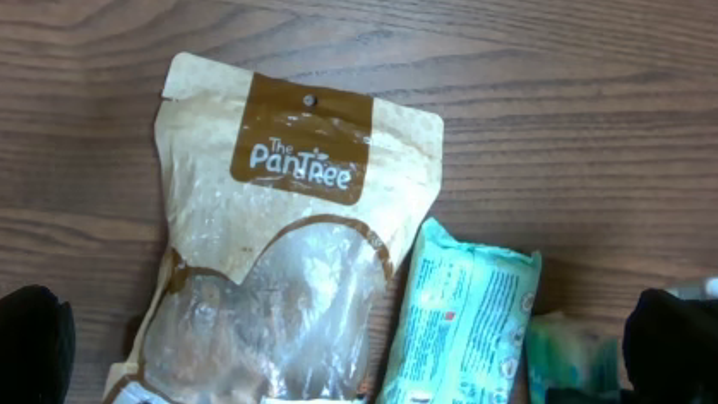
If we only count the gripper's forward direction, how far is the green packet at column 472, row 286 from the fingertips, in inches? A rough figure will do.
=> Roughly 6 in
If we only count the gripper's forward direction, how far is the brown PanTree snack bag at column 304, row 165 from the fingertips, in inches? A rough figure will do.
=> Roughly 7 in
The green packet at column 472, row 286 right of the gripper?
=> Yes
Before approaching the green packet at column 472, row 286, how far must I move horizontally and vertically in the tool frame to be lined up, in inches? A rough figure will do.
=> Right by 3 in / down by 6 in
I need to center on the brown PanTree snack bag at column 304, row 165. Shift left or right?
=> Left
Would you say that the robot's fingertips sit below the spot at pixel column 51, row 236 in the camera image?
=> Yes
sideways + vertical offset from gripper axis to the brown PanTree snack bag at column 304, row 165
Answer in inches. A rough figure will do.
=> Left by 1 in / down by 3 in
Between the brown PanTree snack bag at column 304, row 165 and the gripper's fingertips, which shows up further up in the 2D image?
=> The brown PanTree snack bag at column 304, row 165
